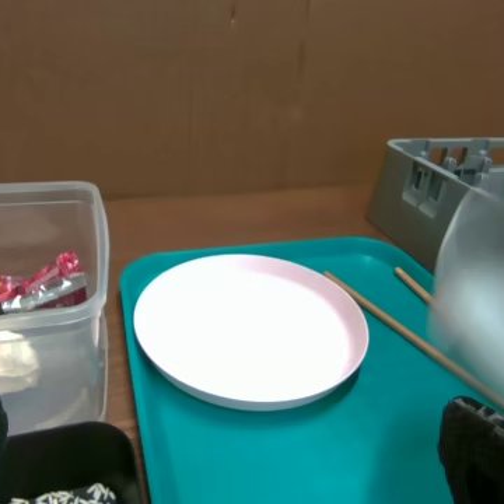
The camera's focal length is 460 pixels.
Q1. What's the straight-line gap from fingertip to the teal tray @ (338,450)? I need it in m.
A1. 0.224 meters.

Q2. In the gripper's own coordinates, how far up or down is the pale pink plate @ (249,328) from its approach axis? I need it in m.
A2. 0.149 meters down.

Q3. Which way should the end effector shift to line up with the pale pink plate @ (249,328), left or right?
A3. Right.

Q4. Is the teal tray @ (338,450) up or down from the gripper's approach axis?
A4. Down.

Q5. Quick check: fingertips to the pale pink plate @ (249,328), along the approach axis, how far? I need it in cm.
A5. 24.0 centimeters.

